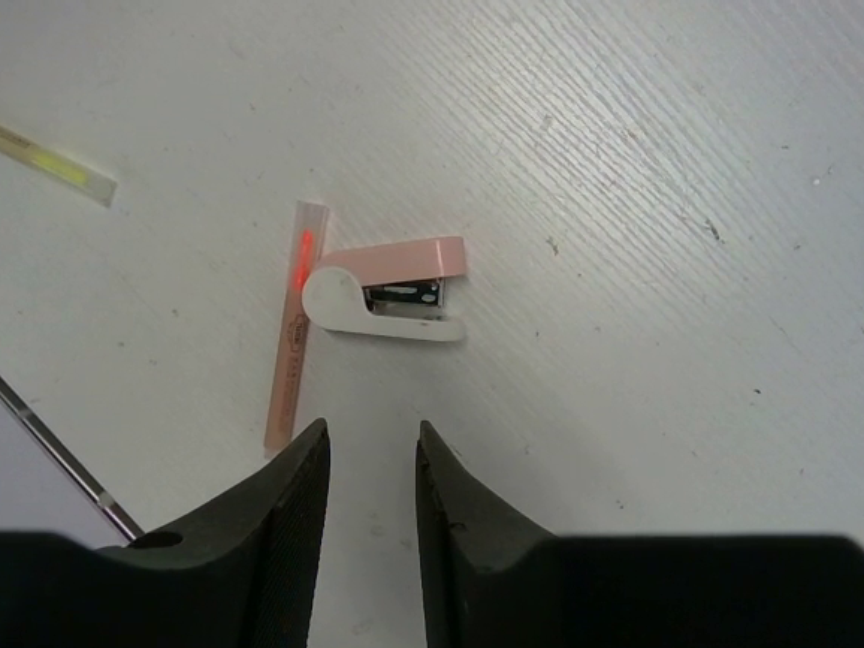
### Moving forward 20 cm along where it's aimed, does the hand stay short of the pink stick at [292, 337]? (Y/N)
N.

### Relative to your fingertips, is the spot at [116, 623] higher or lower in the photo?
The spot at [116, 623] is lower in the photo.

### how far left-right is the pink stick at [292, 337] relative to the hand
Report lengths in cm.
4.1 cm to the left, approximately.

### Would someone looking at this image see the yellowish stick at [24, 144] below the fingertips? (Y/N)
N.

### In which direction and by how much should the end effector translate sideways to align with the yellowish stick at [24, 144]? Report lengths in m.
Looks like 0.173 m to the left.

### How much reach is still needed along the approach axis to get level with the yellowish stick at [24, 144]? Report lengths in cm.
Close to 17.6 cm.

